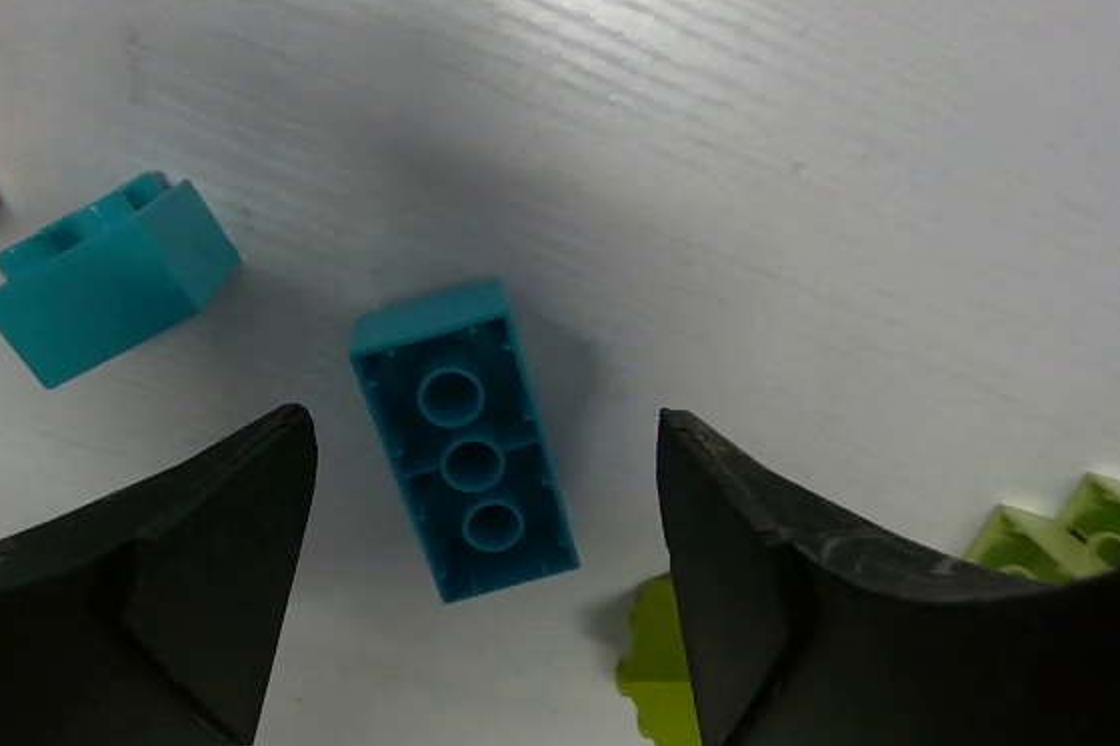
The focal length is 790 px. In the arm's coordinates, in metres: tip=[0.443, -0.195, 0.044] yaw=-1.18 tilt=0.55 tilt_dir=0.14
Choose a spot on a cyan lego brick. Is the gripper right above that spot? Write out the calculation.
Cyan lego brick: at (439, 365)
Spot straight below the gripper: (478, 408)
Error right in the image ≈ -0.008 m
Error up in the image ≈ 0.011 m
Image right, in the arm's axes = (cos(yaw), sin(yaw)) = (cos(-1.18), sin(-1.18)) = (0.381, -0.925)
Image up, in the arm's axes = (-sin(yaw), cos(yaw)) = (0.925, 0.381)
Move = error right × image right + error up × image up = -0.008 × (0.381, -0.925) + 0.011 × (0.925, 0.381) = (0.007, 0.012) m
Target = tip + move = (0.443, -0.195) + (0.007, 0.012) = (0.450, -0.183) m
Distance to move = √(0.007² + 0.012²) = 0.014 m
Lined up (within 0.02 m)? 0.014 < 0.02, so yes
